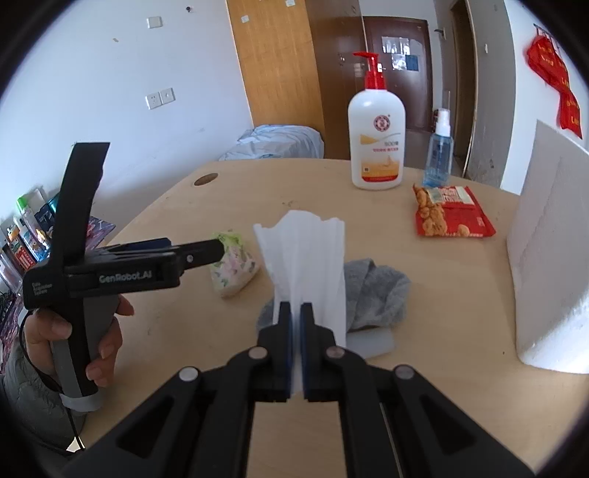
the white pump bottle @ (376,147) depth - 27 centimetres.
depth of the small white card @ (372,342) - 14 centimetres.
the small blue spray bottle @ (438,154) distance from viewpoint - 26 centimetres.
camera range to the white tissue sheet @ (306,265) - 14 centimetres.
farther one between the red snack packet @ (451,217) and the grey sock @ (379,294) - The red snack packet.
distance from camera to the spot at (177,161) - 111 centimetres.
